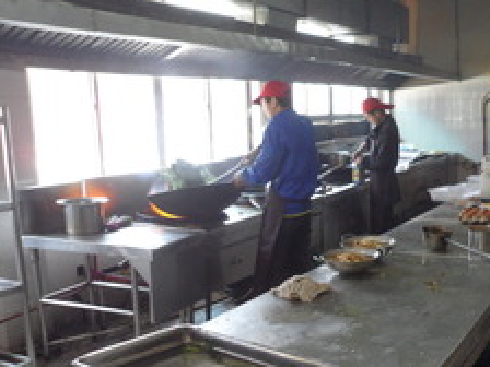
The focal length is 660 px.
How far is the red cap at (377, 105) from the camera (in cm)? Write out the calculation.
Opposite edges: (361, 109), (393, 106)
Physical size ≈ 28.9 cm
Apparent size = √((393 − 361)² + (109 − 106)²) = 32 px
Distance = focal length × physical size ÷ apparent size = 660 × 28.9 ÷ 32 = 596.1 cm
